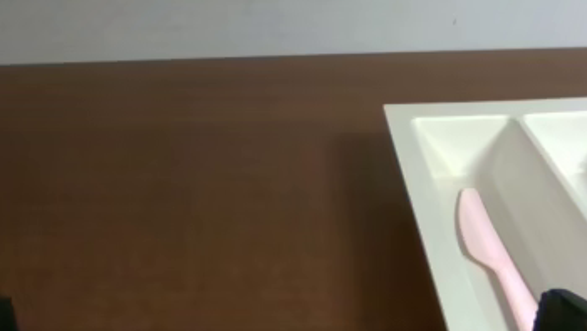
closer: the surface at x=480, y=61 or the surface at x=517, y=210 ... surface at x=517, y=210
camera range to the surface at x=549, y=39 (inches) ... 23.5
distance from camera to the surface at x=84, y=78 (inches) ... 23.2
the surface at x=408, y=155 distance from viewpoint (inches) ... 14.1
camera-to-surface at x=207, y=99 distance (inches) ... 21.0
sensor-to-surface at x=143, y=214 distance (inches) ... 15.5
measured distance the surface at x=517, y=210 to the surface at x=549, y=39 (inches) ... 12.3
